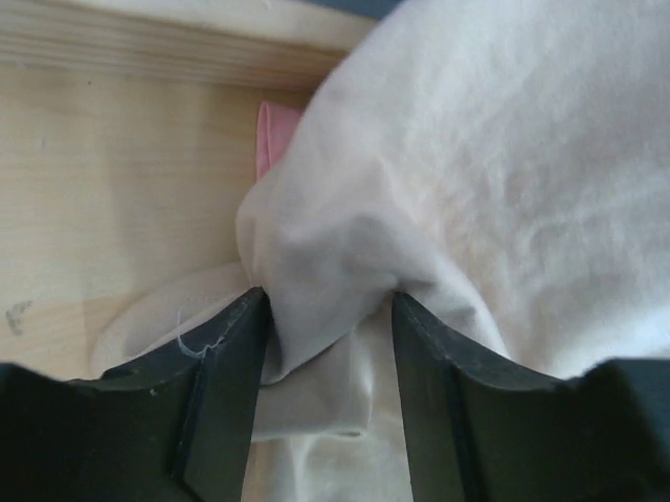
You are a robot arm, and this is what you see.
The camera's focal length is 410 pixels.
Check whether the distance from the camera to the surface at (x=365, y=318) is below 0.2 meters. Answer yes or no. Yes.
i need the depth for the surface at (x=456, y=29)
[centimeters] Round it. ~12 centimeters.
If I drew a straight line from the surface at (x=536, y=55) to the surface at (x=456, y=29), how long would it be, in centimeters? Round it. ~3 centimeters.
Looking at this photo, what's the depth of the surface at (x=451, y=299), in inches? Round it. ~5 inches.
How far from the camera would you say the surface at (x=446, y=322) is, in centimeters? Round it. ~13 centimeters.
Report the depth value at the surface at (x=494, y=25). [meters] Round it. ~0.12 meters.
